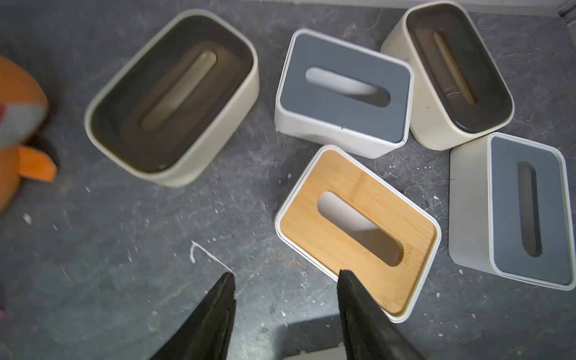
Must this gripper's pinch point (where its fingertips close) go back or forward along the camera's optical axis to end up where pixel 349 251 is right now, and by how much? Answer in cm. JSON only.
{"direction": "forward", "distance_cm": 13.9}

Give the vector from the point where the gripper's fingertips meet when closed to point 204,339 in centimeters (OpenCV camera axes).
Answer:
(-2.7, 0.0, -3.0)

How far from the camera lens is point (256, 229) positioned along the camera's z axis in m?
0.277

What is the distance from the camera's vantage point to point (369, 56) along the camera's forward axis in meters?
0.280

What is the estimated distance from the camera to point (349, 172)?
25.0 centimetres

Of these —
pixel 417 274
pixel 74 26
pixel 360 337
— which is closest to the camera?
pixel 360 337

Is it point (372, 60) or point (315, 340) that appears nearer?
point (315, 340)

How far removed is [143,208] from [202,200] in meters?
0.074

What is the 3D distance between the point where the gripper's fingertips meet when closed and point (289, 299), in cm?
20.0

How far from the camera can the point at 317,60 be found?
0.270m

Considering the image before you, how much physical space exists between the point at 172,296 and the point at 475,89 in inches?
18.97

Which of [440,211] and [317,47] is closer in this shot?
[317,47]

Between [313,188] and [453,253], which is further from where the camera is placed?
[453,253]

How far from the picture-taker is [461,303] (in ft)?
0.955

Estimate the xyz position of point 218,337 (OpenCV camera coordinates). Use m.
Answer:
(-0.027, 0.061, 0.079)

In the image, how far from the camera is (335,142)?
293 millimetres

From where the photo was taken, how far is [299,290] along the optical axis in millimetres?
268

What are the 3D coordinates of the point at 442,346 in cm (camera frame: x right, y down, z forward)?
(21.2, 22.3, 27.5)

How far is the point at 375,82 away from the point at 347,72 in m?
0.040

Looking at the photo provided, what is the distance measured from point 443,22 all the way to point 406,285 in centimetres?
34.8

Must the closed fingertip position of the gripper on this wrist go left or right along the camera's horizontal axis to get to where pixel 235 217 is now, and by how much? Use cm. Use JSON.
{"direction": "left", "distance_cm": 7.2}

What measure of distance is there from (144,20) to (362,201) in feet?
1.363

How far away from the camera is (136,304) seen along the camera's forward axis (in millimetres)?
243

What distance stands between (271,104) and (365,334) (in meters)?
0.293

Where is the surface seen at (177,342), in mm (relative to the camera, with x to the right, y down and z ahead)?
(-31, 46, 57)

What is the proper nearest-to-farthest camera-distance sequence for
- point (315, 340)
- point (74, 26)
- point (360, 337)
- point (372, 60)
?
point (360, 337) → point (315, 340) → point (372, 60) → point (74, 26)

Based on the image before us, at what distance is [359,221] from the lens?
251 millimetres
